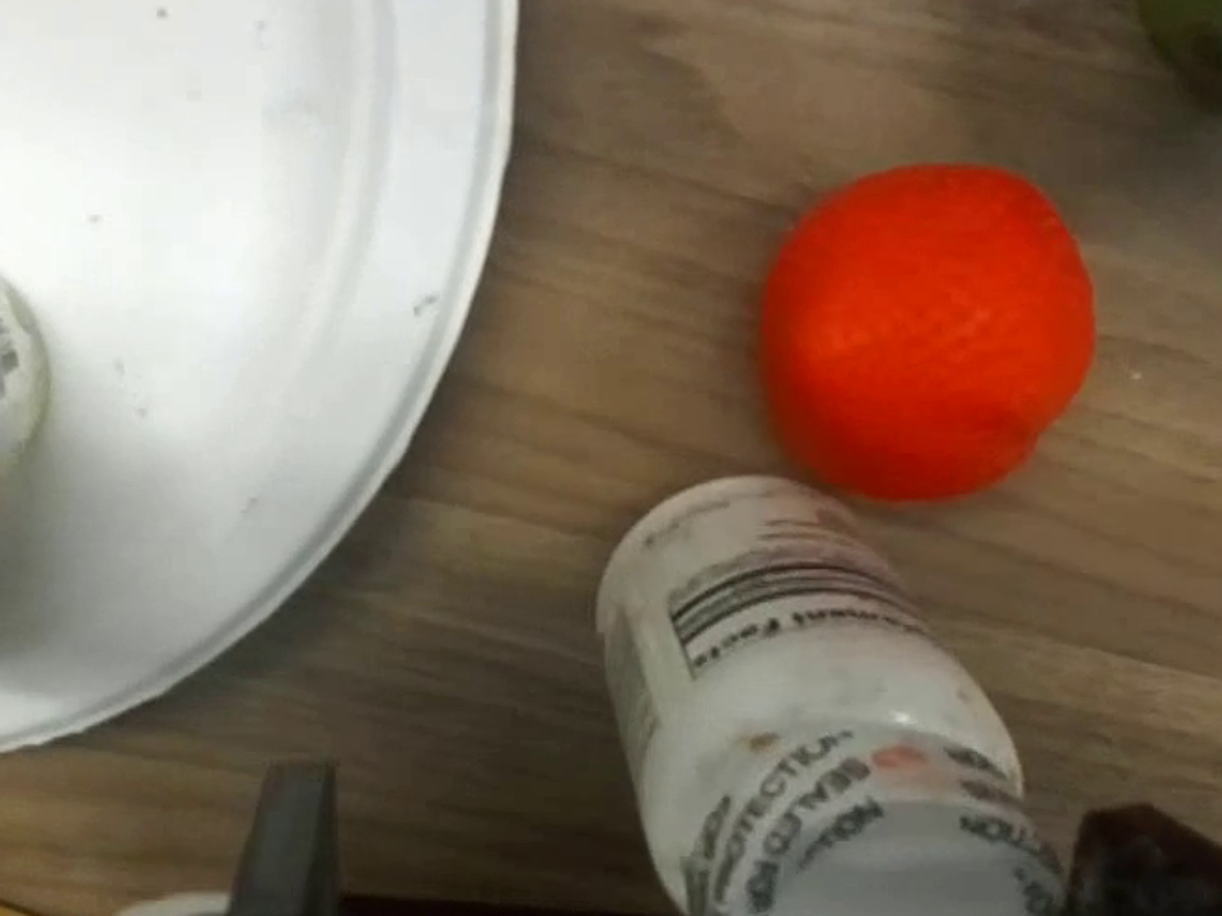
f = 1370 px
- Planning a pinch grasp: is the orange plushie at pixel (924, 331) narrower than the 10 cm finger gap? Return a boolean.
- true
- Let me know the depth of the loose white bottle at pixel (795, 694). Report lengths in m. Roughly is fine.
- It's 0.15 m away.
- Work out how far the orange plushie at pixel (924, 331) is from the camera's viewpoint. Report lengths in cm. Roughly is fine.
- Maybe 17 cm.
